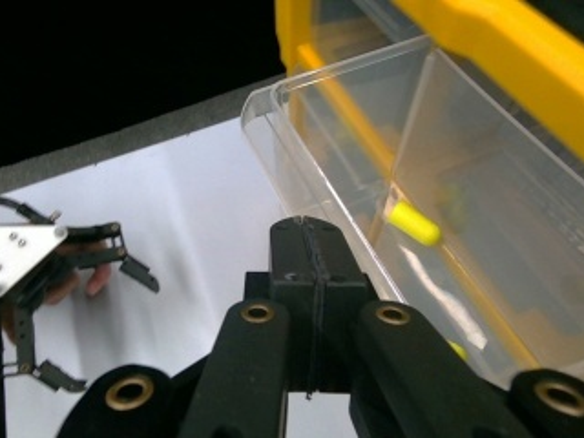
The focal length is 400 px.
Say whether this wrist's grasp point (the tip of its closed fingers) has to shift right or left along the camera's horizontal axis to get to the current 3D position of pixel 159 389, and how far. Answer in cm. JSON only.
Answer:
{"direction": "left", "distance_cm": 1.9}

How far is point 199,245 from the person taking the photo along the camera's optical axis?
1.432 ft

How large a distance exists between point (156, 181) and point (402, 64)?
0.389 metres

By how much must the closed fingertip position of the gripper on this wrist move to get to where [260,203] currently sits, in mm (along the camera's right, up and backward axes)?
(-38, 25, -353)

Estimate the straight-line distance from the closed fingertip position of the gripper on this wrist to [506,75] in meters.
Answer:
0.082

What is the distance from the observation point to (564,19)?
0.116 meters

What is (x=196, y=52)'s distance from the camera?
3.453 ft

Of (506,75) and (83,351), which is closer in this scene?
(506,75)

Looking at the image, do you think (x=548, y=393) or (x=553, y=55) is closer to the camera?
(x=548, y=393)

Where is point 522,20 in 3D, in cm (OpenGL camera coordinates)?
(6.6, 5.7, -11.8)

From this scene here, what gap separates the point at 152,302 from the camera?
15.82 inches

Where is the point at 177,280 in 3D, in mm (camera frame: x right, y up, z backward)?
(-122, -65, -415)

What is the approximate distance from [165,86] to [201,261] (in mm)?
843

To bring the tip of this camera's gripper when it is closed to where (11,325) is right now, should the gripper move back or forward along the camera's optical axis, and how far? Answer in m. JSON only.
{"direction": "forward", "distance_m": 0.184}

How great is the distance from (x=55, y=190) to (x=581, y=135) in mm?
517

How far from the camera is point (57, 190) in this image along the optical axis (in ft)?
1.544

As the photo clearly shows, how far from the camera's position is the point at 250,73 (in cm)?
121.9

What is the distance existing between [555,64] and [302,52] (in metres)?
0.192

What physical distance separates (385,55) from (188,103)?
118.0 centimetres

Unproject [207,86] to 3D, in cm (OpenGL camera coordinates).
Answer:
(-25.8, 40.1, -118.3)

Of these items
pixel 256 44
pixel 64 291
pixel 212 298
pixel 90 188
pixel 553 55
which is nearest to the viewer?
pixel 553 55

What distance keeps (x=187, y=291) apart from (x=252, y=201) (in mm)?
129

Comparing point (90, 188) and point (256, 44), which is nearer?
point (90, 188)

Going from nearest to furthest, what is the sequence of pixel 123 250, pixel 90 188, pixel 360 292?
pixel 360 292, pixel 123 250, pixel 90 188

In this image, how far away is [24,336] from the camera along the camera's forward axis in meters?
0.285

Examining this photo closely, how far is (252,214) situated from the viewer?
1.505 feet

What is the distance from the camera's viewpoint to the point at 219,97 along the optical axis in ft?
4.368
